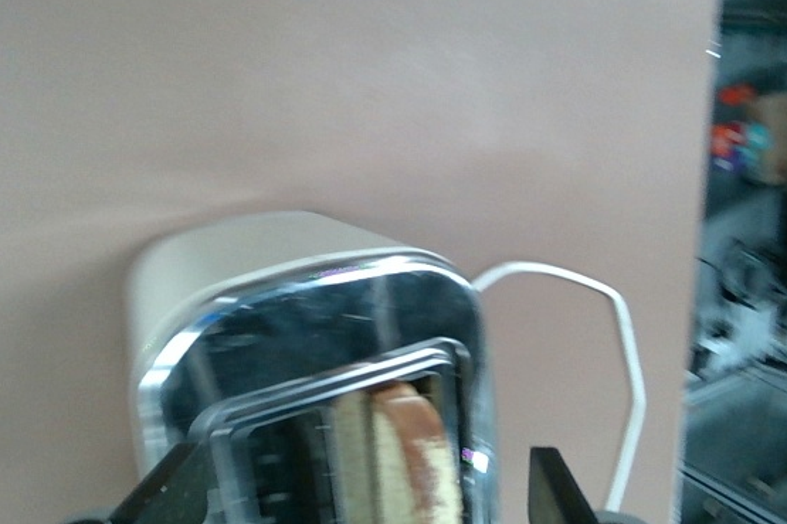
To be level with the chrome-topped toaster near (257, 288), the gripper must still advance 1.9 inches.
Taken left-right from the claw, the bread near (409, 502) is located 0.4 inches right.
Measured against the claw, the chrome-topped toaster near (257, 288) lies left.
To aim directly at the bread near (409, 502), the end effector must shift, in its own camera frame, down.
For the fingers to point right at the chrome-topped toaster near (257, 288), the wrist-cam view says move up.
Measured from the camera, the bread near (409, 502) is 8.6 inches away.
